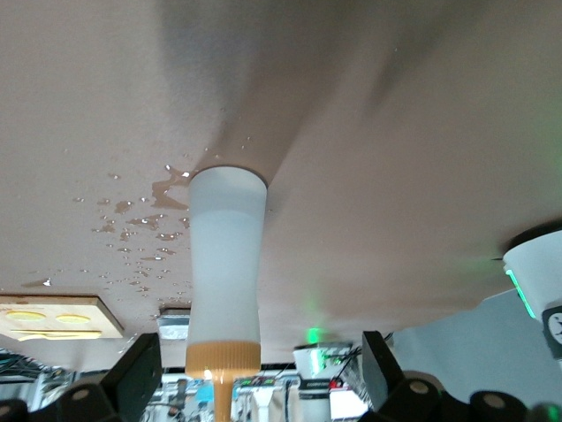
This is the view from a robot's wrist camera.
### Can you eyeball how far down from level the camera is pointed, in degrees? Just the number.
29

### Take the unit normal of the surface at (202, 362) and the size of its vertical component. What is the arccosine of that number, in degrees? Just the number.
79

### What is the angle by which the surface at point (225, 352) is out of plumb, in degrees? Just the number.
2

